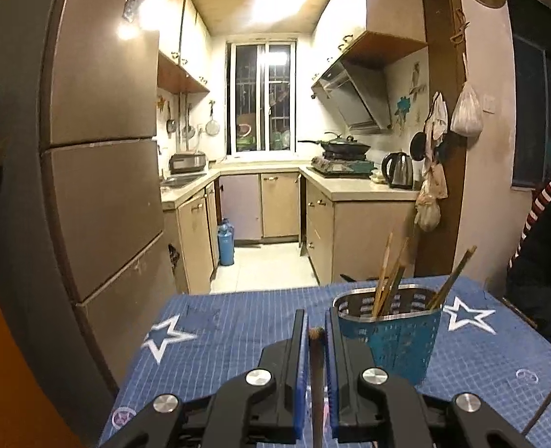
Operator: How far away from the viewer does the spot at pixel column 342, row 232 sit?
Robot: About 1.55 meters from the camera.
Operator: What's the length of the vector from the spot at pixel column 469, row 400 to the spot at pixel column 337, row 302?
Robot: approx 0.32 meters
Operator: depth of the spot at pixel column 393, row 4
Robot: 1.22 meters.
